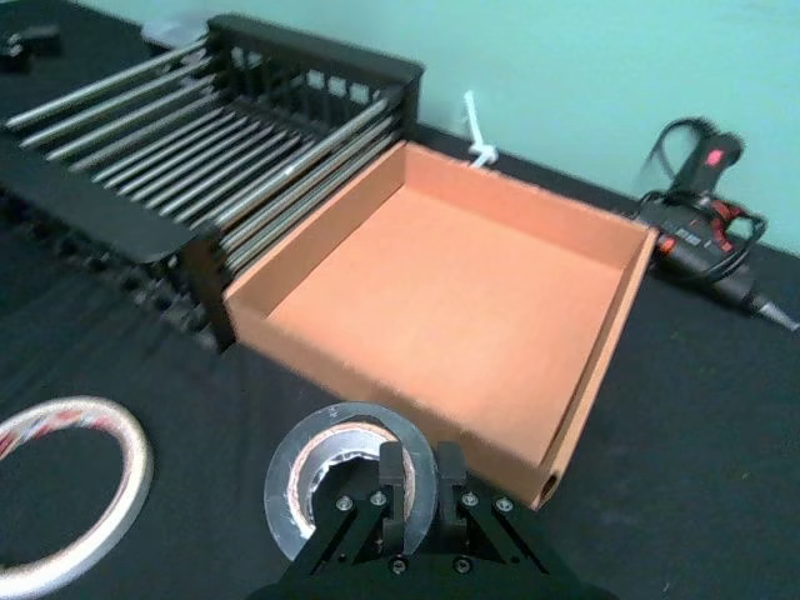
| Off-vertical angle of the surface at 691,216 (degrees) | 67 |
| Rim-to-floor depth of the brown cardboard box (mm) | 38 |
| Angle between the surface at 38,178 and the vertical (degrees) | 89 |
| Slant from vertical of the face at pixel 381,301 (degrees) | 89 |
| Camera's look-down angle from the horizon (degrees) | 47 |
